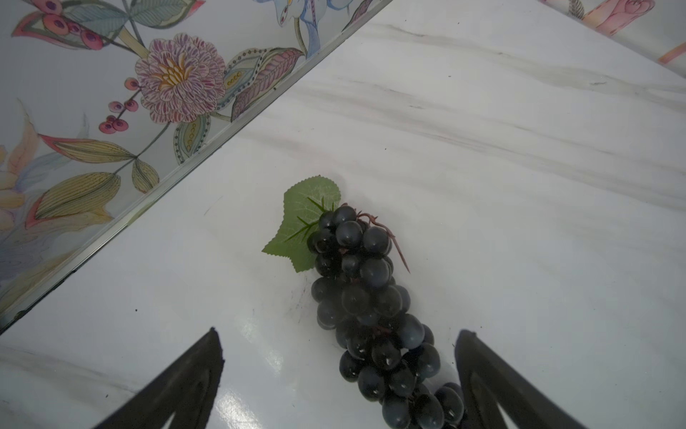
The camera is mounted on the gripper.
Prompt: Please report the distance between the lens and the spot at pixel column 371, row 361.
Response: Approx. 15.2 centimeters.

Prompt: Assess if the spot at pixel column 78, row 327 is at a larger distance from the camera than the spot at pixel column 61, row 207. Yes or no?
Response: No.

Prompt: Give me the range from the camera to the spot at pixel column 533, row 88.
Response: Approx. 28.1 centimeters.

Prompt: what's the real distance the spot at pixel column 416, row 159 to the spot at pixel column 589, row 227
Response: Approx. 17.1 centimeters.

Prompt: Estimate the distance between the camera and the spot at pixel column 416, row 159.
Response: Approx. 24.7 centimeters.

